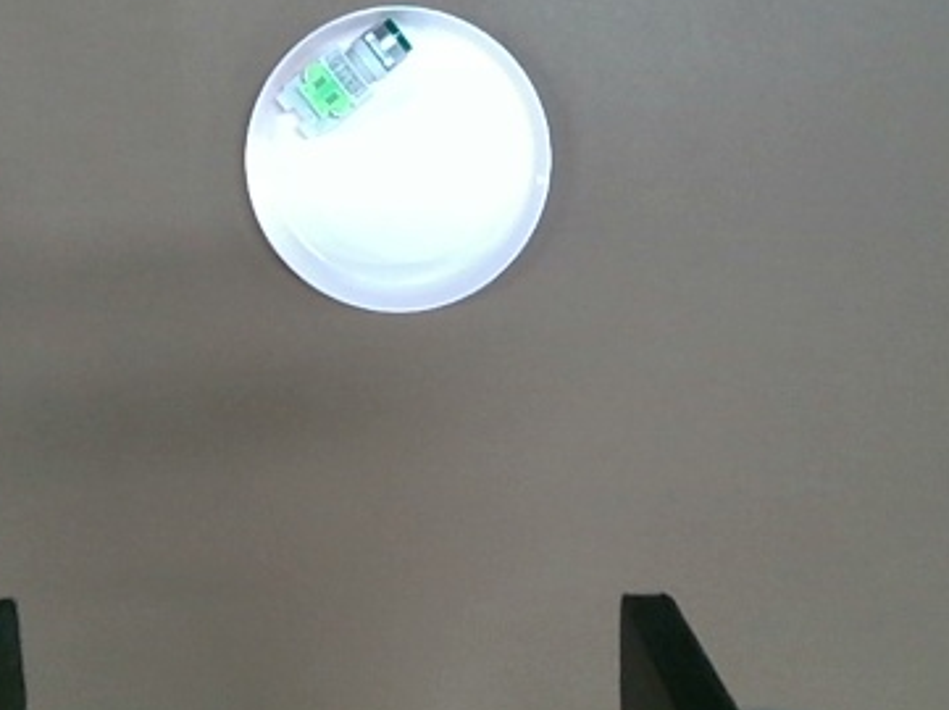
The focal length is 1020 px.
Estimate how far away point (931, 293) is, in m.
0.630
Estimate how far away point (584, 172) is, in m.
0.626
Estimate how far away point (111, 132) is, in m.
0.632
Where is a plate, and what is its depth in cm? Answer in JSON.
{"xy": [408, 203], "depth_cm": 62.5}
